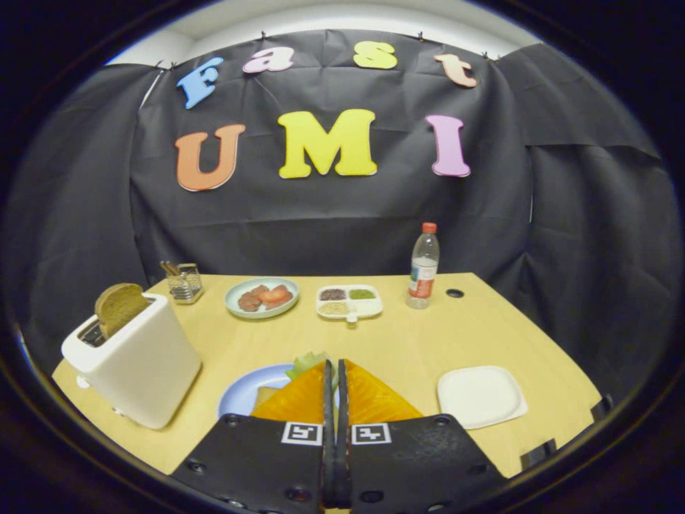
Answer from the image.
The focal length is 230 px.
- Taking depth into account, what's the distance between the blue plate at (238, 395) and the white square tray at (482, 396)?
- Approx. 0.359 m
- From the viewpoint of this shot, is the wooden table at (397, 343) under 1 m away? Reply YES or NO.
- YES
- So how far away from us is the blue plate at (238, 395) in this picture?
- Approx. 0.244 m
- What's the depth of the white square tray at (482, 396) in this frame?
- Approx. 0.228 m
- Along the viewing direction, how far away is the red-capped bottle at (424, 267)?
- Approx. 0.505 m
- Depth estimate for the point at (327, 100), please.
- Approx. 0.676 m
